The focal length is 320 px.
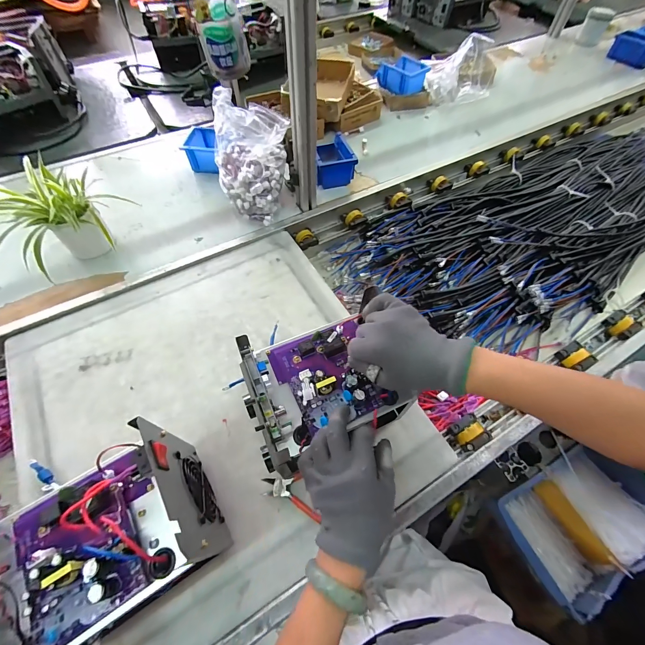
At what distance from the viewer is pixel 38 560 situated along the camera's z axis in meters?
0.310

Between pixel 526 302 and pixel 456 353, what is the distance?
1.559 ft

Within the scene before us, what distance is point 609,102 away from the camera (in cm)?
115.5

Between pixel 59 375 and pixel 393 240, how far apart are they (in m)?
0.744

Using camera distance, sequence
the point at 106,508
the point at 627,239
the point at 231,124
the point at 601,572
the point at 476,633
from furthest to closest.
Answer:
the point at 627,239 > the point at 231,124 > the point at 601,572 > the point at 106,508 > the point at 476,633

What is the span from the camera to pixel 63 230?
628 mm

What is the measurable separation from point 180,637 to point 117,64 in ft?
5.455

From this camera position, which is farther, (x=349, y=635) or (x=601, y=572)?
(x=601, y=572)

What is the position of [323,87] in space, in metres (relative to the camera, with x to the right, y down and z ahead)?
(0.002, -0.768, 1.036)

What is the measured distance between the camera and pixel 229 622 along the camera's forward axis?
0.403 metres

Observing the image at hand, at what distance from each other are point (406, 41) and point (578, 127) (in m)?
0.850

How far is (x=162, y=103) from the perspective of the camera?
3.420 ft

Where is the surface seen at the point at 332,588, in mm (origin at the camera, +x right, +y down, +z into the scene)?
(9, 259, 308)

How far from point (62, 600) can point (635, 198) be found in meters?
1.403

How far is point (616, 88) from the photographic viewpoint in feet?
4.071

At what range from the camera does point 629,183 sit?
0.927 m

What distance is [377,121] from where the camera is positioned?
0.991m

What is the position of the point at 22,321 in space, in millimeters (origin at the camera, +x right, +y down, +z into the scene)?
(-591, -3, 624)

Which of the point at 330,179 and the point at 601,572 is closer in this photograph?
the point at 601,572

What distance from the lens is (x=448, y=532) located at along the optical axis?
2.577ft

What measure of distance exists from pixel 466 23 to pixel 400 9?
0.309 metres

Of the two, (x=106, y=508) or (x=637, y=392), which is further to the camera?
(x=106, y=508)

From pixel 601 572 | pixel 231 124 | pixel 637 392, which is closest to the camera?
pixel 637 392
